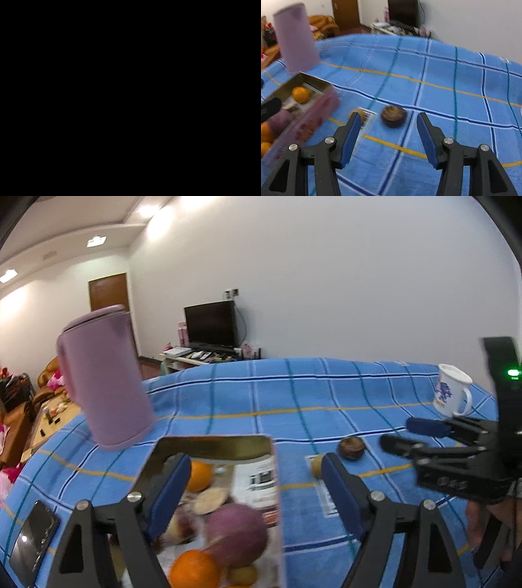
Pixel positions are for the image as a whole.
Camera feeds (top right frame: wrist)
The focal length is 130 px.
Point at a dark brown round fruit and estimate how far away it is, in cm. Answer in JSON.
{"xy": [393, 116], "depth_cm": 18.9}
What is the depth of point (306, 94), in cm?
24.2
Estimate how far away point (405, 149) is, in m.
0.161
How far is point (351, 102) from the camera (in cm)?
24.6
